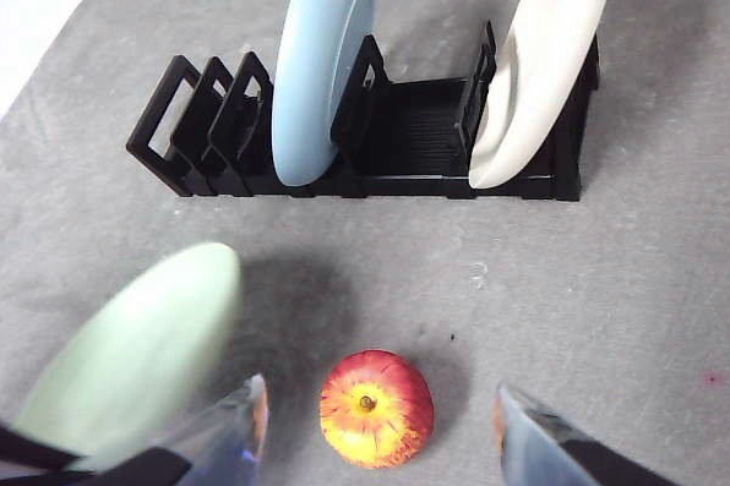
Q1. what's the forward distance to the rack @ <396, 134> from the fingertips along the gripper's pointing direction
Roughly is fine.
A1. 16 inches

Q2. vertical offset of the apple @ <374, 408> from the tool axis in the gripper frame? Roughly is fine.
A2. down by 4 inches

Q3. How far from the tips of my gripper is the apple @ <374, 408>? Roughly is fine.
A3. 8 inches

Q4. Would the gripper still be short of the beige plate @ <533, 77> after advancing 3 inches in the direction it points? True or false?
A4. true

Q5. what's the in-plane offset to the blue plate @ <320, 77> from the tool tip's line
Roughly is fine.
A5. left by 1 inch and up by 3 inches

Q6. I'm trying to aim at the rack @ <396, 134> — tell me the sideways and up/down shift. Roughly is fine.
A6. right by 1 inch and up by 1 inch

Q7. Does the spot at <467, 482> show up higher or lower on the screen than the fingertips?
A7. lower

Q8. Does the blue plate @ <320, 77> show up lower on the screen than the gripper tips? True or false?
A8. false

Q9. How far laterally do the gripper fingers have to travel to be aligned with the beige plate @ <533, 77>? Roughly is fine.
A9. right by 3 inches

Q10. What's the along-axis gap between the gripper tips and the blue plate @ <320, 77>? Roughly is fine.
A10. 10 inches

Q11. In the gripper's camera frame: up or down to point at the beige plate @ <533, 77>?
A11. up

